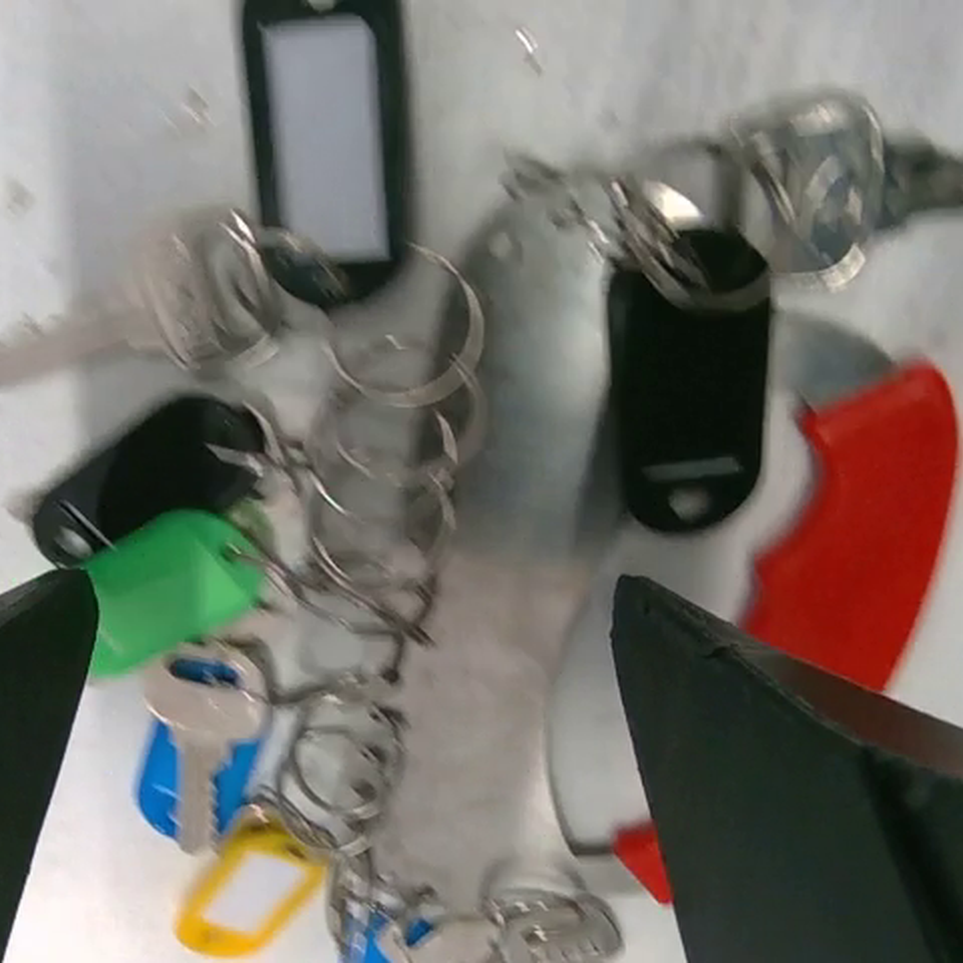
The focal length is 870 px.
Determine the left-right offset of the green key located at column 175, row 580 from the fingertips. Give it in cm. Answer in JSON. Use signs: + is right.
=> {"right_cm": -3.0}
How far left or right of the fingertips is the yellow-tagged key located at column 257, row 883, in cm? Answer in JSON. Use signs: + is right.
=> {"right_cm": -2.2}
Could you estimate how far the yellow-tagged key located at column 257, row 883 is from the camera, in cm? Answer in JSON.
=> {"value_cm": 19.3}
